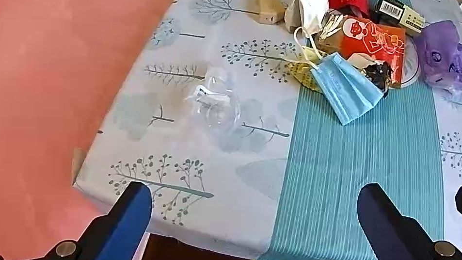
The blue face mask near (347, 89) stays put; if you carried the purple bag near (444, 60) there, would you move it right or left across the image? left
Quick one: the blue face mask near (347, 89) wider than 3 centimetres? True or false? true
